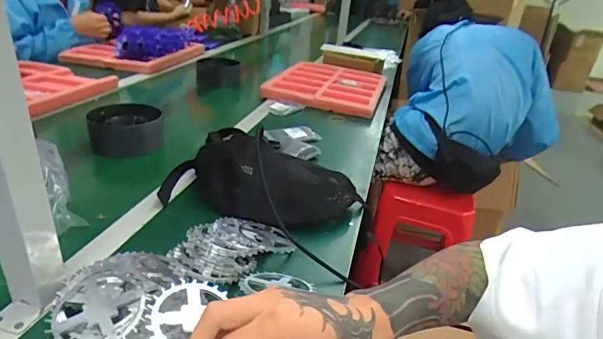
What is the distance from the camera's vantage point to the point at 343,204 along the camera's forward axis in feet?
2.128

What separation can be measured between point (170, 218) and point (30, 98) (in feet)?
2.371

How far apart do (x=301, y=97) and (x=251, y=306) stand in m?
1.012

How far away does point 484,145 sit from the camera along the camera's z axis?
4.458 feet

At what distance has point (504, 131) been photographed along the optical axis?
1.407 m

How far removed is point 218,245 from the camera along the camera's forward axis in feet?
1.682

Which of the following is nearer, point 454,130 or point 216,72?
point 454,130

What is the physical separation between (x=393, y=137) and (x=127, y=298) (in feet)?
3.603

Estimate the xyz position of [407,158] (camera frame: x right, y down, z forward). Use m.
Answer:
(0.353, -0.036, 1.348)

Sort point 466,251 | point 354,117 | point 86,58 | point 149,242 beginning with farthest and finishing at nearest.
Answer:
1. point 86,58
2. point 354,117
3. point 149,242
4. point 466,251

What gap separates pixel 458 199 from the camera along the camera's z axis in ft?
4.448

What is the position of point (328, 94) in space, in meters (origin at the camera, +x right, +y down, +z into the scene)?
(0.083, -0.233, 1.255)

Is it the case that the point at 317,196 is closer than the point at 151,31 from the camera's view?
Yes

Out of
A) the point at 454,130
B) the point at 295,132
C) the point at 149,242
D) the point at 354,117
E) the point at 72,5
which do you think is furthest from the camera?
the point at 72,5

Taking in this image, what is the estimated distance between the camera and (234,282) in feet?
1.565

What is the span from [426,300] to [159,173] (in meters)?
0.678

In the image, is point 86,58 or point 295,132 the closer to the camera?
point 295,132

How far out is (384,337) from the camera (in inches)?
11.52

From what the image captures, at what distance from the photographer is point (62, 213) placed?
21.23 inches

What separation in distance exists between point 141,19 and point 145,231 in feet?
7.516

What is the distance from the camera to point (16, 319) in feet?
1.373

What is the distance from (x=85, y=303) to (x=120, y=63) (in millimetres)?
1216

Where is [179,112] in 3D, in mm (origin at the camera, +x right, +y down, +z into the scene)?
(-458, -213, 1509)
